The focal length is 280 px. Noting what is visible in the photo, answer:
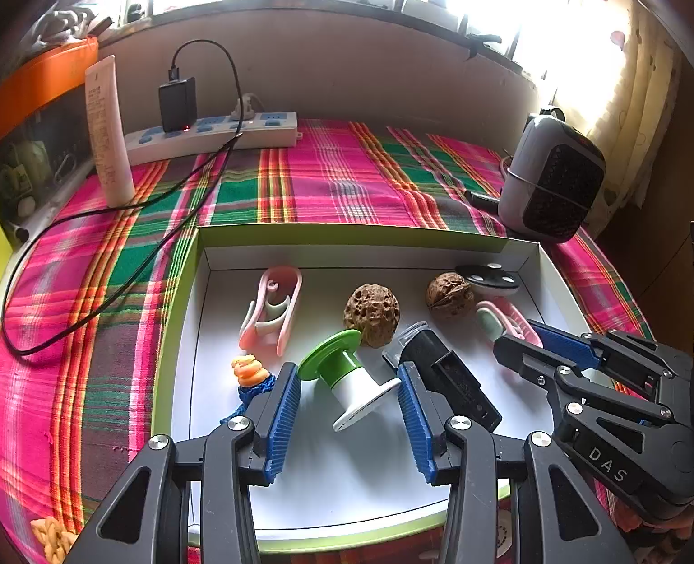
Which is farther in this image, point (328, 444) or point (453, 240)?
point (453, 240)

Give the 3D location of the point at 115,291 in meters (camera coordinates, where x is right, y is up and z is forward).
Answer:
(-0.154, -0.003, 0.138)

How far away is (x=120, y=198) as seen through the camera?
0.189 metres

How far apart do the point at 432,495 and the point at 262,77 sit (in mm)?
526

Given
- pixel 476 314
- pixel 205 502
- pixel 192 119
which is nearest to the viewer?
pixel 205 502

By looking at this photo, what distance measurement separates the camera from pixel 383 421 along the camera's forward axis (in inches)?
4.65

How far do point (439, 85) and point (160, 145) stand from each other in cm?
47.4

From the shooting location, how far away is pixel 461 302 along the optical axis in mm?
149

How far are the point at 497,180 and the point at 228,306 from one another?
39.6 centimetres

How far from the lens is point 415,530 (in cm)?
6.5

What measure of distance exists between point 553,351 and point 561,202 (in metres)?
0.173

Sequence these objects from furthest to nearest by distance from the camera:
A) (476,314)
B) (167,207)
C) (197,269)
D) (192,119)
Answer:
(192,119) → (167,207) → (476,314) → (197,269)

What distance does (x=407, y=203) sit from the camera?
0.788ft

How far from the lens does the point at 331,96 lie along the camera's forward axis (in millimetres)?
398

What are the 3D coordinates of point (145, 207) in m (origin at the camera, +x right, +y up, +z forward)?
(-0.180, 0.069, 0.196)

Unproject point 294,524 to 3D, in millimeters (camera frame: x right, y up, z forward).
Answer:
(-22, -100, 81)

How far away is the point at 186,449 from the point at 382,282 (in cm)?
14.1

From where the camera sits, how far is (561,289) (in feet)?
0.529

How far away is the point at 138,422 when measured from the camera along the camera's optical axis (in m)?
0.094

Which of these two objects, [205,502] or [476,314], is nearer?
[205,502]

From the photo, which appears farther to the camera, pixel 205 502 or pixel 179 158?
pixel 179 158

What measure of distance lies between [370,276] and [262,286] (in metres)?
0.069

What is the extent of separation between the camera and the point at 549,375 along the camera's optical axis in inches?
3.96
